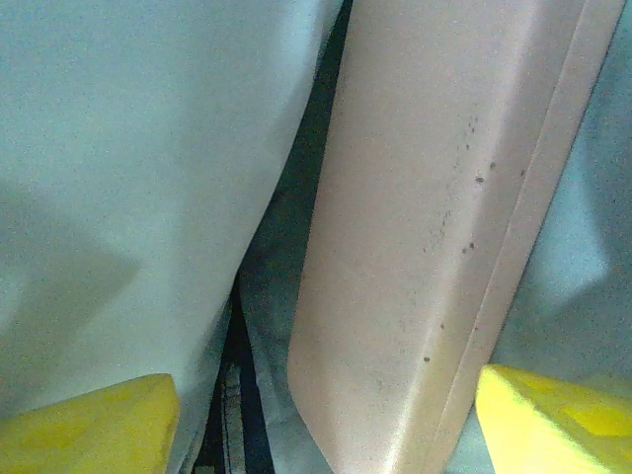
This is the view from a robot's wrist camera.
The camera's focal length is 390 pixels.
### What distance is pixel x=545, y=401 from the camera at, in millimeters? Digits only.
71

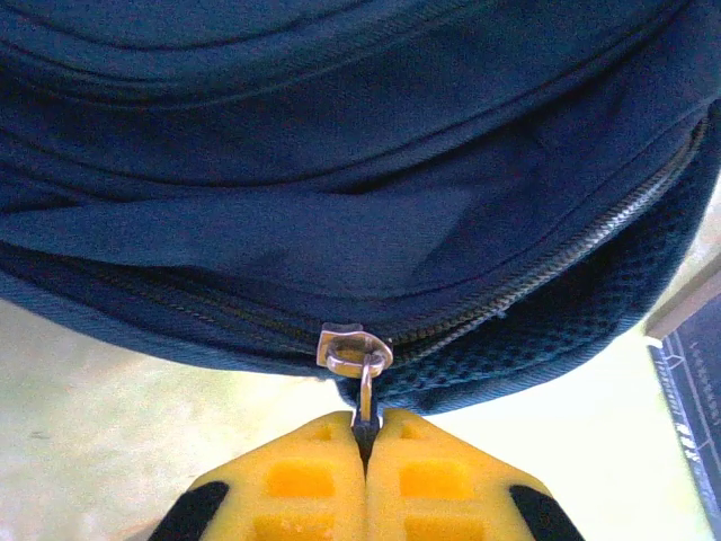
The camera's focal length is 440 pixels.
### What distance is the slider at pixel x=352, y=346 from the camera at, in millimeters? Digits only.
102

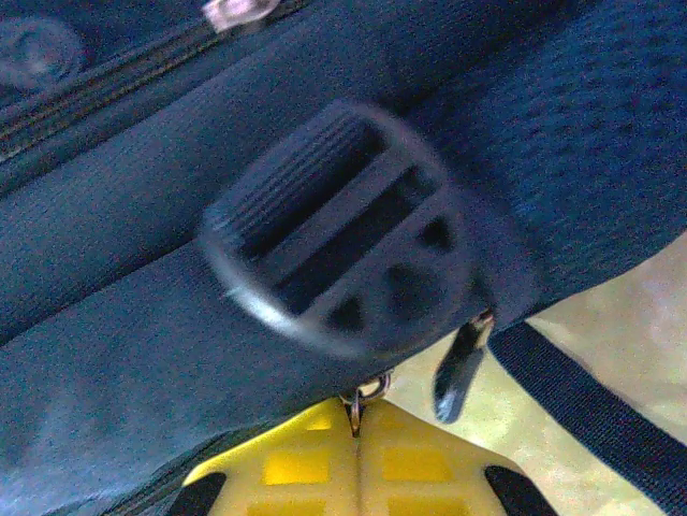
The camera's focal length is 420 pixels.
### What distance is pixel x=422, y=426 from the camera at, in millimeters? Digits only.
77

